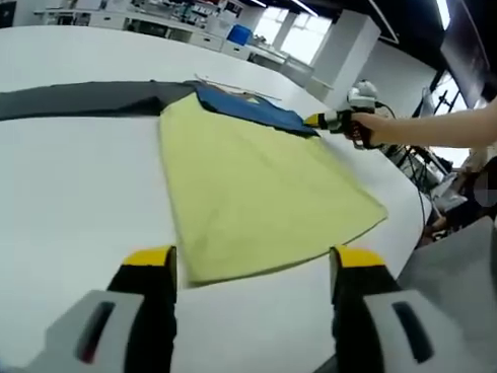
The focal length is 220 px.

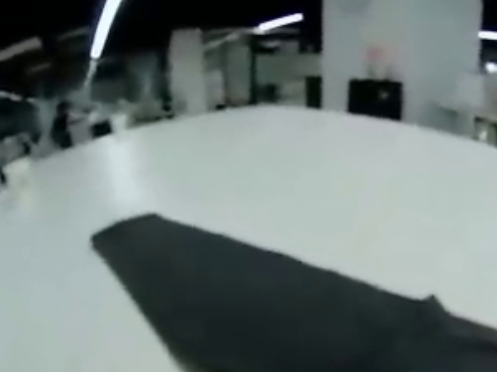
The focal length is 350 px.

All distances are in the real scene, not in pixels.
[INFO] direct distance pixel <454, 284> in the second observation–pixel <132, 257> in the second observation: 28.0 cm
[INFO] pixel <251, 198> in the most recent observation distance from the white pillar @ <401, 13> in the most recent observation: 242.7 cm
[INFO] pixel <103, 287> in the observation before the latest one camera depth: 10.7 cm
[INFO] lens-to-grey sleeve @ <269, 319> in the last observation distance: 20.5 cm
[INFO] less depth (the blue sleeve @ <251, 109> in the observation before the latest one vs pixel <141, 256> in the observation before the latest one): pixel <141, 256> in the observation before the latest one
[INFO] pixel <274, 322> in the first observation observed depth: 14.2 cm
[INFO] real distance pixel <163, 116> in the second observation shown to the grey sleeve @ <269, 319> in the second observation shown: 536.1 cm
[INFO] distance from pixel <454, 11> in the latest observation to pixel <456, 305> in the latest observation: 305.4 cm
